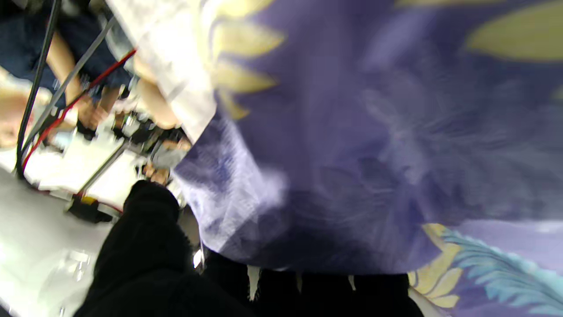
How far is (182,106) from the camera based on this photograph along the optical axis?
31.8 centimetres

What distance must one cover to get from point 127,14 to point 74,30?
1120 millimetres

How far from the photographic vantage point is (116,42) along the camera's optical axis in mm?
951

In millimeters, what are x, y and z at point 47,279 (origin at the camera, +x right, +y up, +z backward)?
(-197, -95, -202)

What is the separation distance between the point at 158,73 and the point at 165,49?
79 millimetres

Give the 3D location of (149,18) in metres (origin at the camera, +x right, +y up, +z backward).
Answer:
(-0.083, 0.098, -0.156)

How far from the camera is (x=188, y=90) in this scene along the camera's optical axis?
9.45 inches

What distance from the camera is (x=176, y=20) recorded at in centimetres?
13.7

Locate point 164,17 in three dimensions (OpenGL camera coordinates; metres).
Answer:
(-0.067, 0.090, -0.143)

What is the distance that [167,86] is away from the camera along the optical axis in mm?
279

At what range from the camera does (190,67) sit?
18.5 cm

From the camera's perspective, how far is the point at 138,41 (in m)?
0.21

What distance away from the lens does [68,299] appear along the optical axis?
20.1 centimetres

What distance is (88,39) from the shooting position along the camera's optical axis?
981 mm
